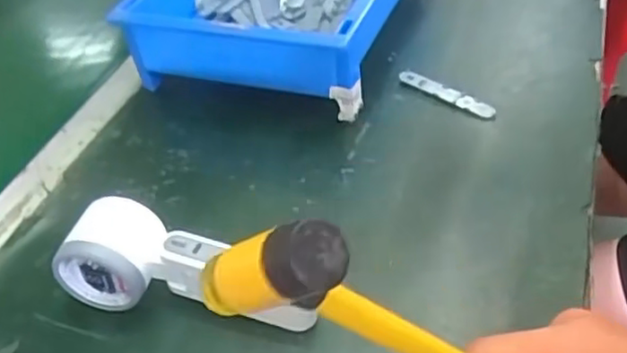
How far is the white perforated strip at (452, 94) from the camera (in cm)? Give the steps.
Edge pixels: (399, 73), (495, 116)
True size ≈ 9.1 cm
Apparent size = √((495 − 399)² + (116 − 73)²) = 105 px
Focal length ≈ 680 px
Distance from the camera = focal length × true size / apparent size = 680 × 9.1 / 105 = 58.9 cm
